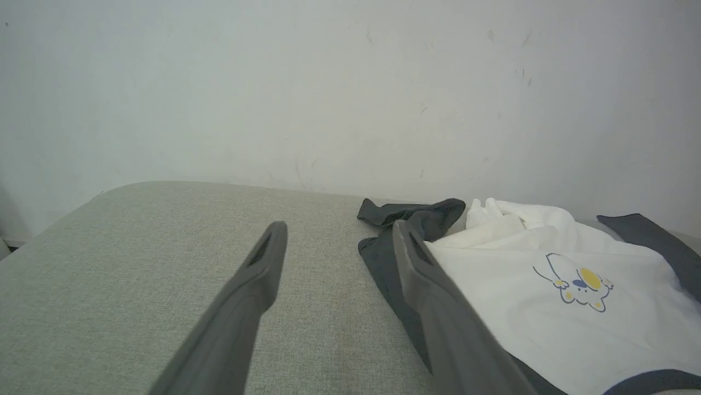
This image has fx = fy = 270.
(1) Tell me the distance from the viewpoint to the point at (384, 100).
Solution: 50.7 cm
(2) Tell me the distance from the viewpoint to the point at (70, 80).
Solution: 49.1 cm
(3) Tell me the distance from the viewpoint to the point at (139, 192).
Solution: 40.2 cm
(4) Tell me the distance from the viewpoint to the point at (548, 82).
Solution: 48.3 cm
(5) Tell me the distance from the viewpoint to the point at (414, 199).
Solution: 61.8 cm
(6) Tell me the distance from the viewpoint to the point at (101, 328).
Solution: 20.4 cm
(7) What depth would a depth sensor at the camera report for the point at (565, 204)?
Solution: 62.0 cm
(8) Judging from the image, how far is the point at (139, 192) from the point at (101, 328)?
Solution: 26.3 cm
